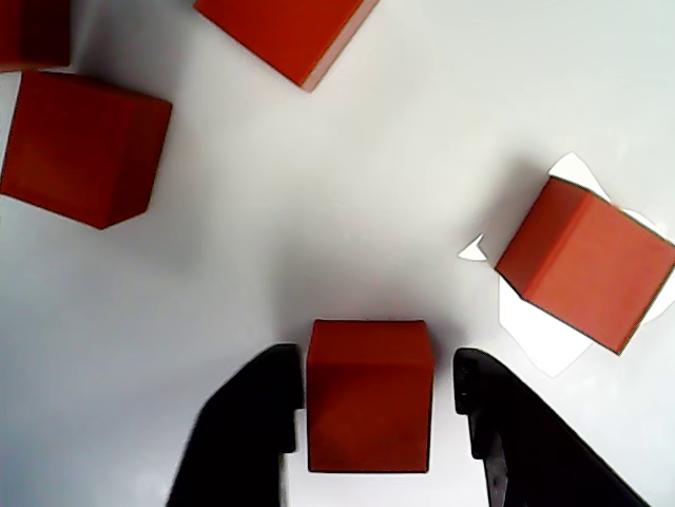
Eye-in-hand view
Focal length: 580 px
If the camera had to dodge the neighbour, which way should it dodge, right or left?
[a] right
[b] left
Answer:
b
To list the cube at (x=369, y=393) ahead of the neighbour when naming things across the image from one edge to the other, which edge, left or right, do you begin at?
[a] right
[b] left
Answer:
b
